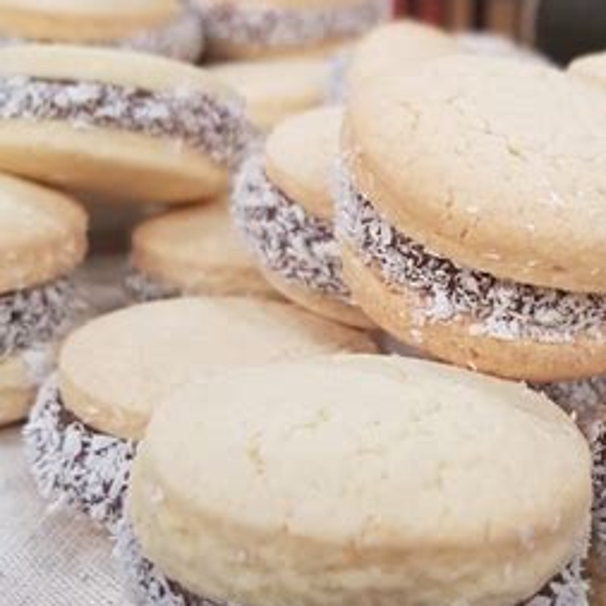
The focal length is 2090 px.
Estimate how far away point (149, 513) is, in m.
0.275
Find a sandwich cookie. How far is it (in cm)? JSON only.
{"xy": [358, 573], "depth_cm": 26.6}
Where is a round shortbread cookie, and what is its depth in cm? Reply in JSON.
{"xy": [362, 492], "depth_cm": 26.9}
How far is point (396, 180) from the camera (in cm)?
30.2
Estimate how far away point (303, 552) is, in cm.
26.6
